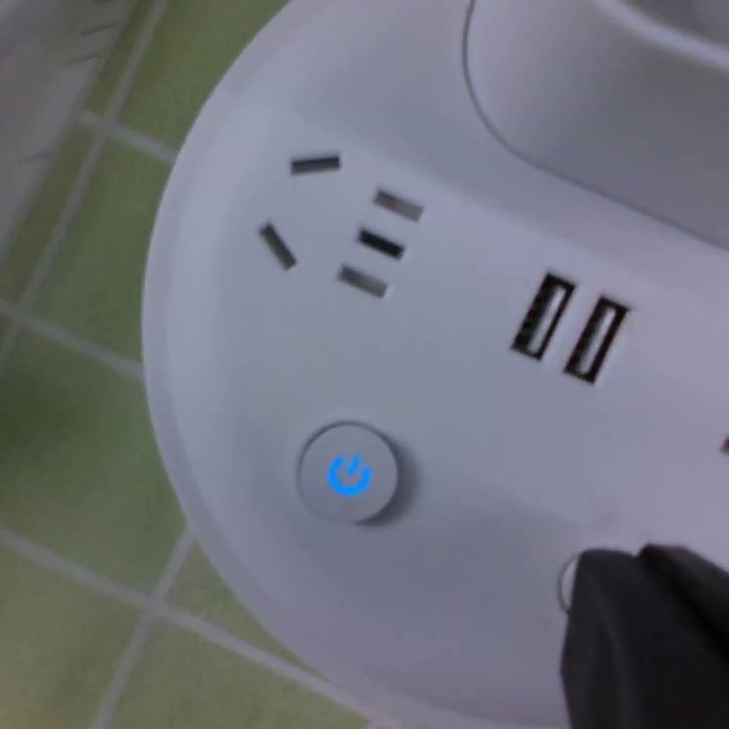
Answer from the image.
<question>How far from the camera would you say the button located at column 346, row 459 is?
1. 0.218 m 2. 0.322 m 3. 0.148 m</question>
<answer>3.</answer>
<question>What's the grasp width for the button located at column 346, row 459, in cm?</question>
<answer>1.6 cm</answer>
